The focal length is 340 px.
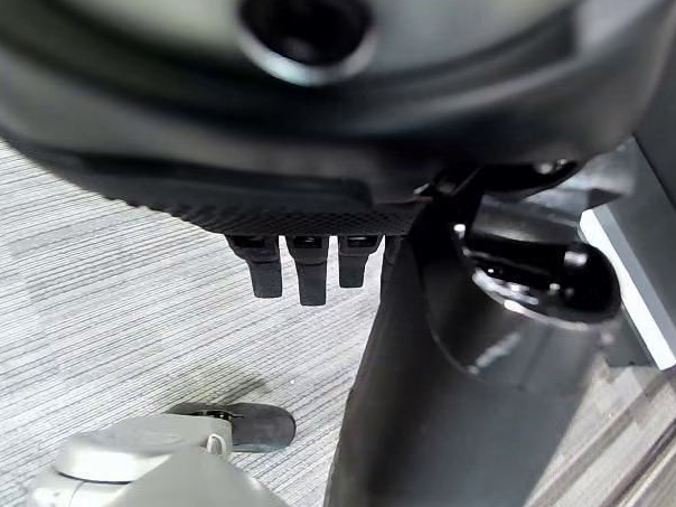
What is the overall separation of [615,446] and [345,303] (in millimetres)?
770

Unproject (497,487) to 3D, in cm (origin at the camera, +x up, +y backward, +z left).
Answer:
(-4.8, -6.5, -3.2)

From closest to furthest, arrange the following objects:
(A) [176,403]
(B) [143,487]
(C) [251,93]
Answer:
1. (C) [251,93]
2. (B) [143,487]
3. (A) [176,403]

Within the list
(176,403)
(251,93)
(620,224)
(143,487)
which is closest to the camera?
(251,93)

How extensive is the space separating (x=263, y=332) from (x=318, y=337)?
0.097m

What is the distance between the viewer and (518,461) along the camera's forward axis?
0.063m

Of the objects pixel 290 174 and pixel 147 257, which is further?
pixel 147 257

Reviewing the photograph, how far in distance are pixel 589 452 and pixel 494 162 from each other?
100.2 centimetres

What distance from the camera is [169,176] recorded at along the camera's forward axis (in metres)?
0.064

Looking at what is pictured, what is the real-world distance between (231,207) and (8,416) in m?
0.655

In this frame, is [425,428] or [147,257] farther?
[147,257]

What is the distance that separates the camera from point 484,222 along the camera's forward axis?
0.209 ft

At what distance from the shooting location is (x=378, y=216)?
0.084 metres

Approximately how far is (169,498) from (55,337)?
19.74 inches

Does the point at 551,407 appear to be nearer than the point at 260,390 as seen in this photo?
Yes

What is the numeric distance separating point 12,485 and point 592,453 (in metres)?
1.095

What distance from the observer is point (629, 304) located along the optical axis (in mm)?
678

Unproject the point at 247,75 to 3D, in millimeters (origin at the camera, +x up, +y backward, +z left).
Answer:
(25, -51, 13)

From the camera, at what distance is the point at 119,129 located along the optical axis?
56mm

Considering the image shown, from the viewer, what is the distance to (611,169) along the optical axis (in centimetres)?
6.0

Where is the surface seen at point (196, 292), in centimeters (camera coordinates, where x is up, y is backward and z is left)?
(-6.6, -58.0, 23.6)

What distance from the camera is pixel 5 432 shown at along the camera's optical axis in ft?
1.602

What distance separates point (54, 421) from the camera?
0.505 m
